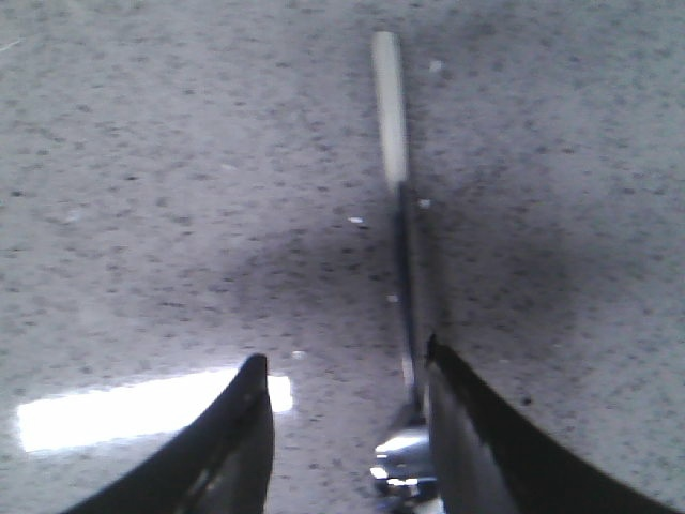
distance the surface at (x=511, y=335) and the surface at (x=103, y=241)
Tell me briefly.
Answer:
roughly 15.6 centimetres
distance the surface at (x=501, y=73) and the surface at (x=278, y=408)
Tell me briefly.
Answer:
roughly 15.1 centimetres
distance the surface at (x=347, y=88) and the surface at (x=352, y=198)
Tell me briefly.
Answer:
roughly 4.1 centimetres
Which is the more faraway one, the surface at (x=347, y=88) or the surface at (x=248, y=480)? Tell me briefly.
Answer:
The surface at (x=347, y=88) is more distant.
